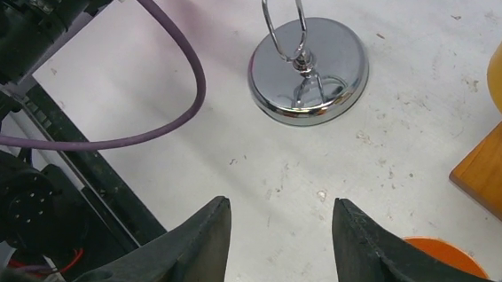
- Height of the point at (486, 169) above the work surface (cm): 2
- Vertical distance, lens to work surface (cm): 40
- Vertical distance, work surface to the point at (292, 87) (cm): 2
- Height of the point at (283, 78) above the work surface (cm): 2
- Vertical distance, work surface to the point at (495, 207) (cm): 2
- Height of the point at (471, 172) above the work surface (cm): 2
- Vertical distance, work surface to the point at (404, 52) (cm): 0
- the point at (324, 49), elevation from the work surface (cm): 2
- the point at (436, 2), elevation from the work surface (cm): 0
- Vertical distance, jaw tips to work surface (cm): 26
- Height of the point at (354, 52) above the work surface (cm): 2
